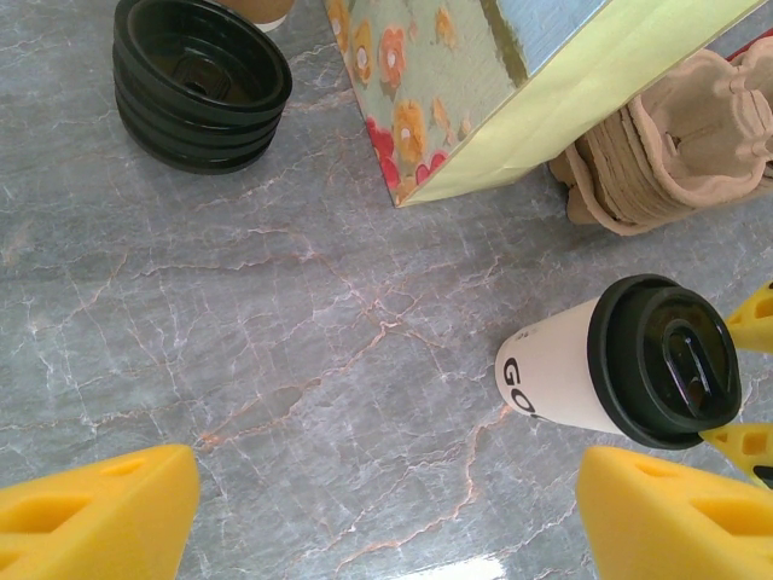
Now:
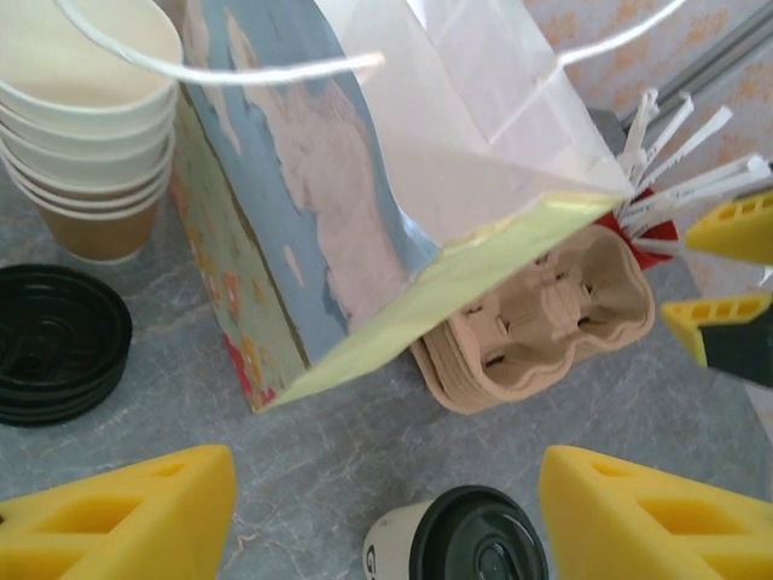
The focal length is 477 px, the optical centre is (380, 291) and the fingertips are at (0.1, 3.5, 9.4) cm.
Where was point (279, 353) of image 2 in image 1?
[467, 92]
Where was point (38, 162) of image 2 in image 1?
out of view
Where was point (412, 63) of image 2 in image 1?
out of view
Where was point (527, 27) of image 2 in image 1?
out of view
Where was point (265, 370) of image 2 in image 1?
[433, 133]
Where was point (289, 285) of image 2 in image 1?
out of view
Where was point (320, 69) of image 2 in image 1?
out of view
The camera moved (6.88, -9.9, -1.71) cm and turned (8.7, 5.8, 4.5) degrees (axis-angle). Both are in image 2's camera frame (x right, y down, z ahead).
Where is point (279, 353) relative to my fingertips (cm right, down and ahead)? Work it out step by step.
Same point in image 1: (467, 92)
Lens distortion: small
Corrected for the turn = (467, 92) rotated by (-8.7, -5.8, -4.5) degrees = (403, 170)
Shift in y = 170 - 353 = -183 px
Pixels from centre = 170 - 291 = -121 px
Depth = (focal length · move down - pixels from centre · move ahead) / shift = (477 · (-9.9) - (-121) · (-1.71)) / (-183) = (-4722.3 - 206.91) / (-183) = -4929.21 / (-183) = 26.9 cm
Right of the camera = (x - centre x) · depth / focal length = (279 - 380) · 26.9 / 477 = -5.7 cm
Down from the camera = (y - centre y) · depth / focal length = (353 - 291) · 26.9 / 477 = 3.5 cm
From the fingertips = (right, down, depth) - fingertips = (-5.7, 3.5, 26.9) - (0.1, 3.5, 9.4) = (-5.8, 0.0, 17.5) cm
Between the fingers? no
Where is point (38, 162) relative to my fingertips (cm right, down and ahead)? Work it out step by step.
Same point in image 1: out of view, so can't triangulate
Depth ≈ 23.2 cm
Right of the camera ≈ -16.9 cm
Down from the camera ≈ -6.3 cm
From the fingertips = (right, down, depth) - fingertips = (-16.9, -6.3, 23.2) - (0.1, 3.5, 9.4) = (-17.0, -9.8, 13.8) cm
Between the fingers? no
